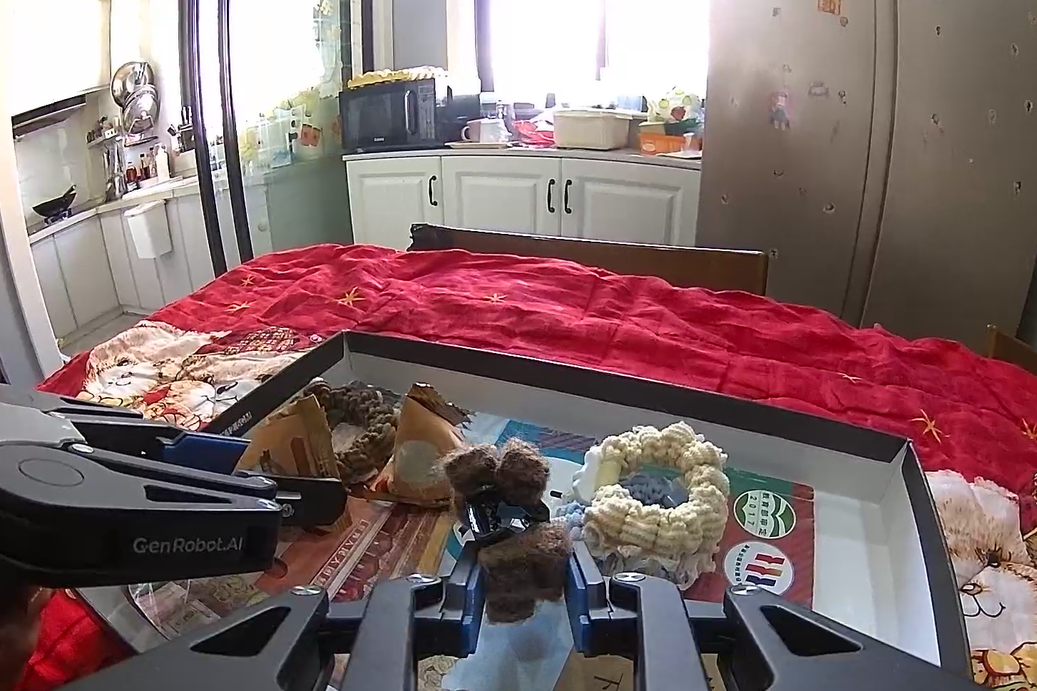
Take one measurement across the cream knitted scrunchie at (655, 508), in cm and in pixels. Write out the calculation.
True span ≈ 5.9 cm
Edge pixels: (573, 482), (727, 516)
Span in pixels = √((727 - 573)² + (516 - 482)²) = 158 px
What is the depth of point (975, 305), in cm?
91.8
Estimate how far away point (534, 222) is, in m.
1.69
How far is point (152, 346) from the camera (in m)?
0.40
